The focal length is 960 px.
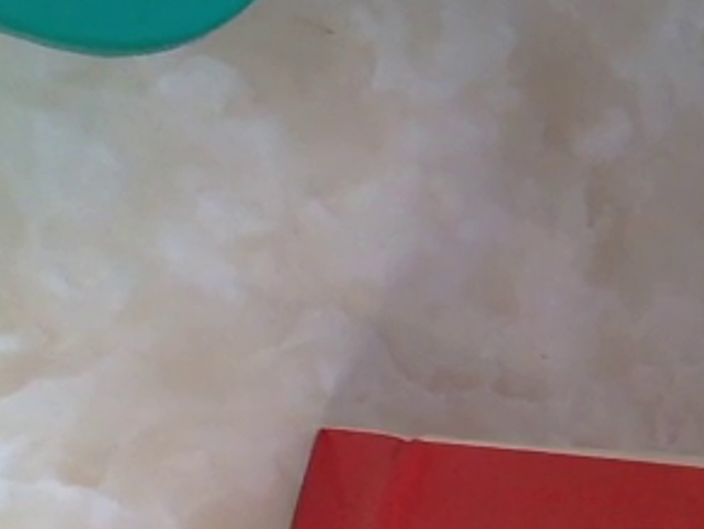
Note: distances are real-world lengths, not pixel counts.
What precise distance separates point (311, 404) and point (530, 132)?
111 mm

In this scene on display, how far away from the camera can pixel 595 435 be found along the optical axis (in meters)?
0.31

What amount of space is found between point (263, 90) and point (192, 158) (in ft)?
0.09

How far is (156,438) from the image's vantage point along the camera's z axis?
0.821 feet

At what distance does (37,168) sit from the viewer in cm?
24.5

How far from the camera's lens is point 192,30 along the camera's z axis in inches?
6.07

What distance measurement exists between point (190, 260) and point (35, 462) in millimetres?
64

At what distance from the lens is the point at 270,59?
0.890 feet

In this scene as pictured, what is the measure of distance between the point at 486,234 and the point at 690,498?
0.15m

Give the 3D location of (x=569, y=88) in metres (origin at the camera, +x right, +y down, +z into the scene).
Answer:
(0.071, -0.056, 0.312)

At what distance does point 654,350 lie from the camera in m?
0.32

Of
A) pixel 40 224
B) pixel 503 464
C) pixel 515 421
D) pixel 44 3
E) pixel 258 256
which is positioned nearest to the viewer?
pixel 44 3

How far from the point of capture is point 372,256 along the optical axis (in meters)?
0.28

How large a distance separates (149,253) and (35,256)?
1.08 inches

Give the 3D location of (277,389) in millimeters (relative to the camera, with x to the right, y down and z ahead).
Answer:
(-20, 35, 264)

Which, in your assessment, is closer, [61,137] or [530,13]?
[61,137]

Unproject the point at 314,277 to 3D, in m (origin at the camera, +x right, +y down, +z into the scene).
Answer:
(-0.010, 0.004, 0.271)

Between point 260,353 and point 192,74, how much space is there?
0.247 ft

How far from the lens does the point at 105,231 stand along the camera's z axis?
9.84 inches

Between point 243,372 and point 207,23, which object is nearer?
point 207,23

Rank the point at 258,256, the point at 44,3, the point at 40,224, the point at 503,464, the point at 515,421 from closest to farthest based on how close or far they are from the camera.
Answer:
the point at 44,3
the point at 503,464
the point at 40,224
the point at 258,256
the point at 515,421

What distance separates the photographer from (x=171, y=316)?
25.4 centimetres
